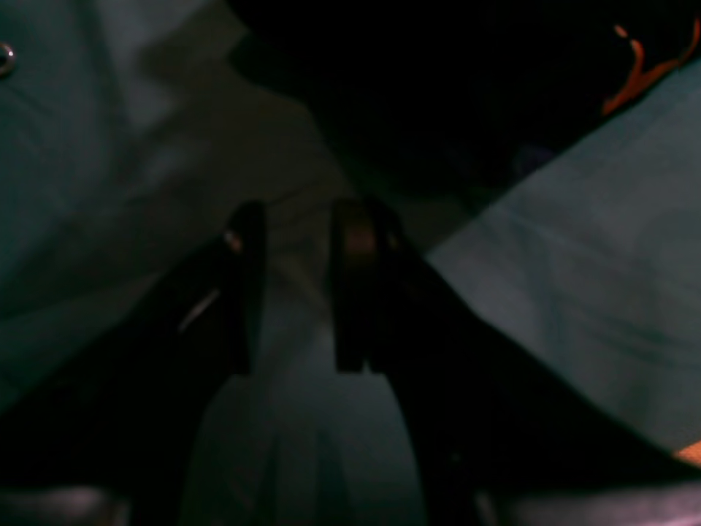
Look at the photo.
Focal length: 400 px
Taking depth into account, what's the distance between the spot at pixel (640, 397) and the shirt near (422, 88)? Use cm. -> 18.6
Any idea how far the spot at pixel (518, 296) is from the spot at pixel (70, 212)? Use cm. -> 25.3
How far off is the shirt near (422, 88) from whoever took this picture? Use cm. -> 21.4
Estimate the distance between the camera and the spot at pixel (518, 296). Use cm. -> 20.9
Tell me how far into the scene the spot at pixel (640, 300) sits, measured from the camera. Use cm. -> 20.7
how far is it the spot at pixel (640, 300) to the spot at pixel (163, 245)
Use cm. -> 24.9
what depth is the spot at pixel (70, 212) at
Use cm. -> 21.8
